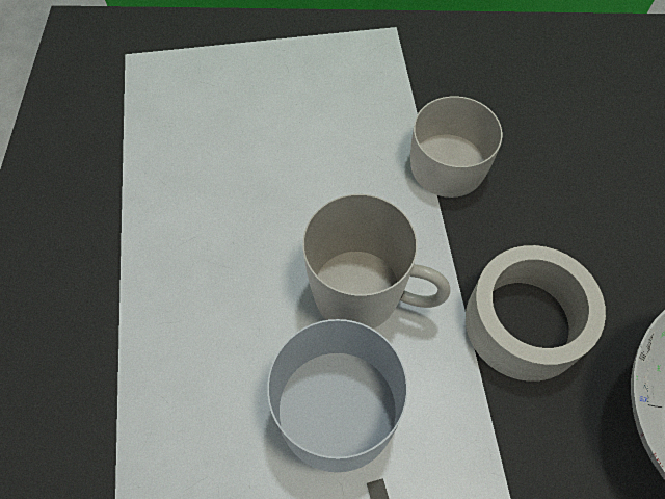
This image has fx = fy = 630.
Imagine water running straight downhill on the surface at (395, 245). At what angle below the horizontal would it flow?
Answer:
approximately 86 deg
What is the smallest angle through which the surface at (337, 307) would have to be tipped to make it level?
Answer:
approximately 87 deg
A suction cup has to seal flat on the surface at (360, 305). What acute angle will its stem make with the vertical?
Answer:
approximately 88 deg
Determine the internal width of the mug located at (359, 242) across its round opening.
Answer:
approximately 8.4 cm
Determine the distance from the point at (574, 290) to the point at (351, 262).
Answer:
approximately 18.8 cm
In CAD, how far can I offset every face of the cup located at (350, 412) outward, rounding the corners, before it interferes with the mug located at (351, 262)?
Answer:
approximately 1.4 cm
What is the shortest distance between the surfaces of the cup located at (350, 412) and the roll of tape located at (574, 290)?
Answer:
approximately 7.8 cm
